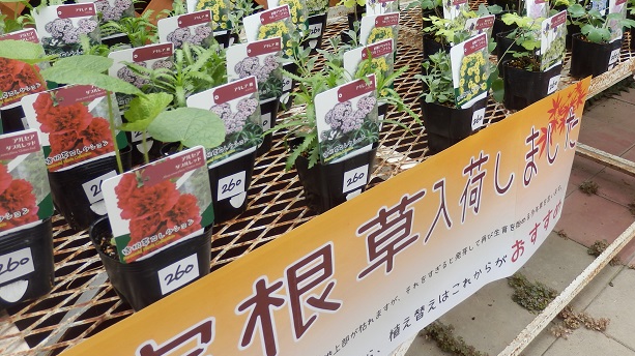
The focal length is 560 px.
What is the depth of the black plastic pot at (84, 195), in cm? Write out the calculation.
Edges: (51, 190), (130, 167)
Physical size ≈ 8.9 cm
Size in the image = √((130 − 51)² + (190 − 167)²) = 82 px
Distance from the camera = focal length × physical size ÷ size in the image = 560 × 8.9 ÷ 82 = 60.8 cm
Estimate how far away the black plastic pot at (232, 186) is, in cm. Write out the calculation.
Edges: (253, 148), (215, 223)
Physical size ≈ 9.0 cm
Size in the image = √((253 − 215)² + (223 − 148)²) = 84 px
Distance from the camera = focal length × physical size ÷ size in the image = 560 × 9.0 ÷ 84 = 60.0 cm
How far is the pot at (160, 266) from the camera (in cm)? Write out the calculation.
Edges: (89, 235), (212, 235)
Physical size ≈ 10.5 cm
Size in the image = 212 − 89 = 123 px
Distance from the camera = focal length × physical size ÷ size in the image = 560 × 10.5 ÷ 123 = 47.8 cm
